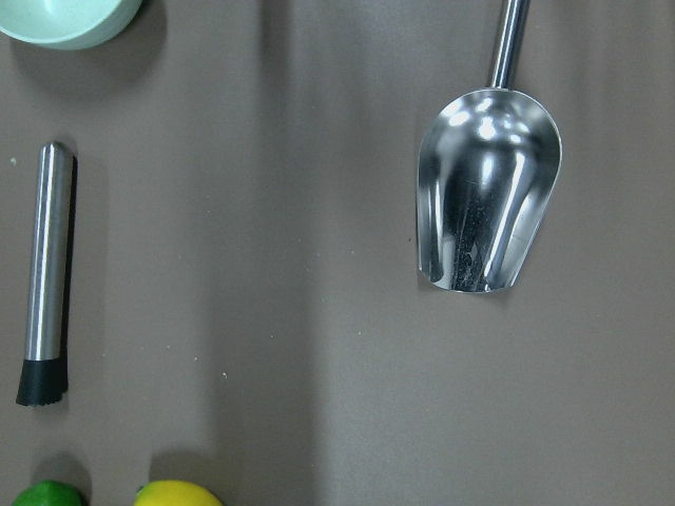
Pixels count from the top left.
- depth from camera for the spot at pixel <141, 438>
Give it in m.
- 0.394m
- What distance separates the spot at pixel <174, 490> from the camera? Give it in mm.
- 364mm
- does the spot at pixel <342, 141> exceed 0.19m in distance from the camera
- yes
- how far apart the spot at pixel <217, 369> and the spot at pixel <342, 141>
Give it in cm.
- 20.6cm
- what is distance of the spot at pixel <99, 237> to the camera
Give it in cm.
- 39.8cm
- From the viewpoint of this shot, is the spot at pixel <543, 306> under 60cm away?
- yes
